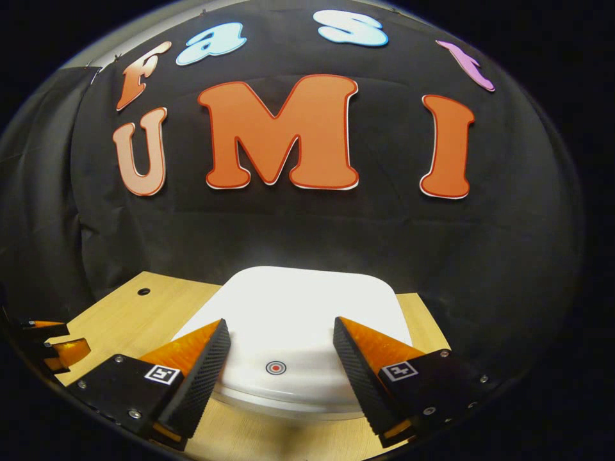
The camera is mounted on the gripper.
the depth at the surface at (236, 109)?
34.3 cm.
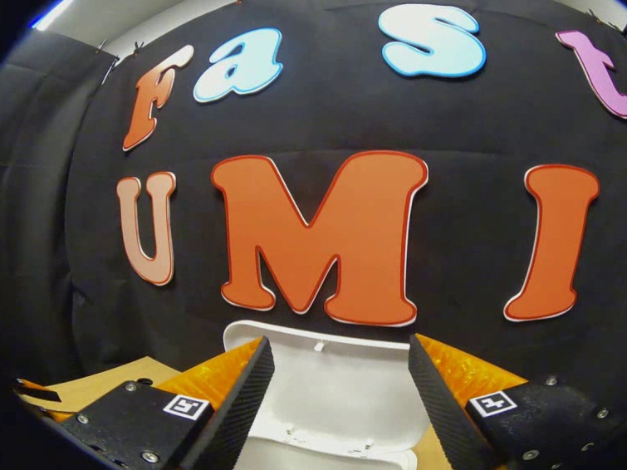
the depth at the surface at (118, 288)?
65.9 cm.
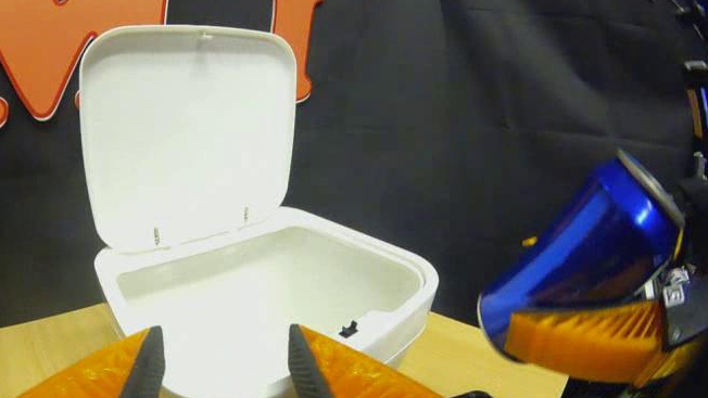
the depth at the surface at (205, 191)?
26.8 cm.
